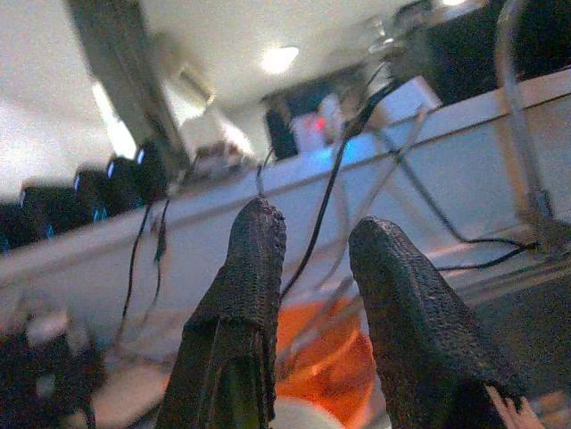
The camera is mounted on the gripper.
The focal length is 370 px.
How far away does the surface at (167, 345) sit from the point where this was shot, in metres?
It's about 0.546m away.

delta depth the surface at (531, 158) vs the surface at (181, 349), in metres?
0.403m farther.

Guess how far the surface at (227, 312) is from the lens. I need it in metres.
It's 0.063m away.

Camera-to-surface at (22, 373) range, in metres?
0.463m, roughly.

